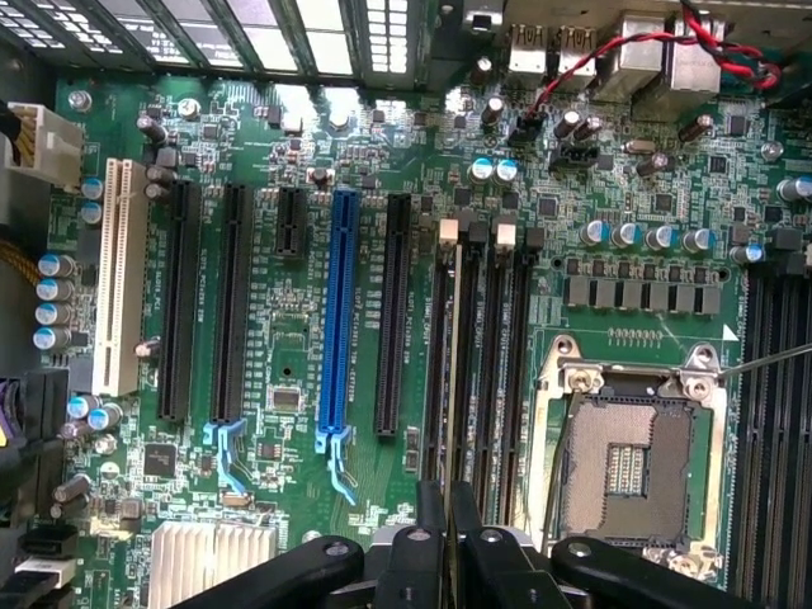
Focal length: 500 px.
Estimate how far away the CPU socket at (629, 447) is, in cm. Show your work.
True size ≈ 7.9 cm
Edges: (531, 433), (723, 462)
Size in pixels = sqrt((723 - 531)^2 + (462 - 433)^2) = 194 px
Distance = focal length * true size / size in pixels = 500 * 7.9 / 194 = 20.4 cm
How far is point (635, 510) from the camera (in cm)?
19.6
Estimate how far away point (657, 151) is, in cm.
19.7
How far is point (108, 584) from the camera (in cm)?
19.4
